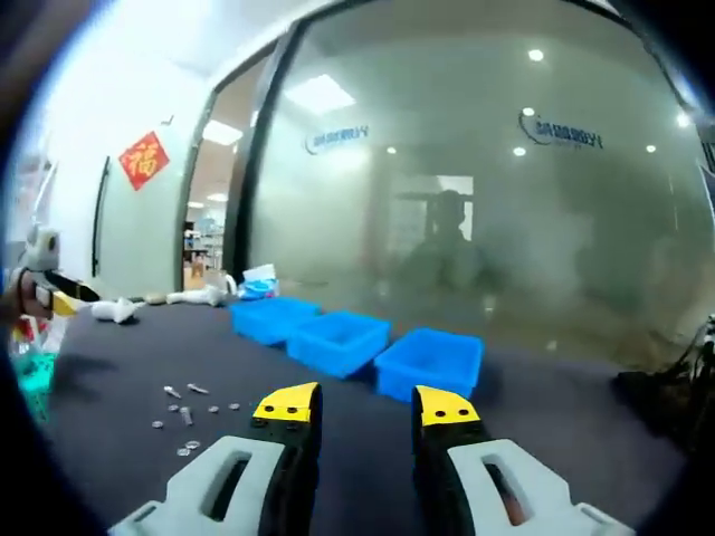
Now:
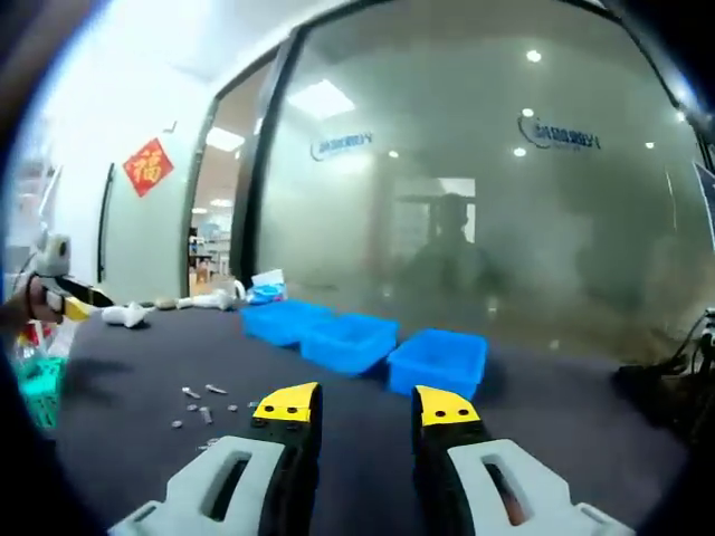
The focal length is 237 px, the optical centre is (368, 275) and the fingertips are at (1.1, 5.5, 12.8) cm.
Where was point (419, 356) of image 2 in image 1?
[411, 358]
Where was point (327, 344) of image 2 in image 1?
[315, 344]
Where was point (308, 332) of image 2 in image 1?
[295, 331]
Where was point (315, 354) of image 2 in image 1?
[302, 354]
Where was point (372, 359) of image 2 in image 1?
[361, 360]
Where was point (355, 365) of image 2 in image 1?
[344, 366]
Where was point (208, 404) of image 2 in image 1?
[189, 405]
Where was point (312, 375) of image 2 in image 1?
[300, 376]
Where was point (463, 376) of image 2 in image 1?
[458, 379]
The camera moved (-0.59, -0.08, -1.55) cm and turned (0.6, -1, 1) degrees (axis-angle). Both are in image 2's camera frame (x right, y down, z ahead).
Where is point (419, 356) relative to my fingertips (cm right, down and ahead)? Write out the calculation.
Match in image 1: (411, 358)
Lens distortion: small
With the camera's turn undone = (411, 358) rotated by (-0.6, 1, -1) degrees = (417, 360)
Shift in y = 360 − 356 = 4 px, too small to triangulate
Estimated depth ≈ 35.9 cm
Right of the camera ≈ 8.2 cm
Down from the camera ≈ 13.1 cm
Offset = (right, down, depth) − fingertips = (8.2, 13.1, 35.9) − (1.1, 5.5, 12.8) = (7.1, 7.6, 23.1) cm
Would closing now pinch that exact spot? no
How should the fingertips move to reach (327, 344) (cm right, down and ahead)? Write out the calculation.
Match in image 1: (315, 344)
Lens distortion: small
With the camera's turn undone = (315, 344) rotated by (-0.6, 1, -1) degrees = (320, 347)
Shift in x = 320 − 327 = -7 px, too small to triangulate
Estimated depth ≈ 33.4 cm
Right of the camera ≈ -6.0 cm
Down from the camera ≈ 10.1 cm
Offset = (right, down, depth) − fingertips = (-6.0, 10.1, 33.4) − (1.1, 5.5, 12.8) = (-7.1, 4.6, 20.6) cm
Would closing now pinch that exact spot? no
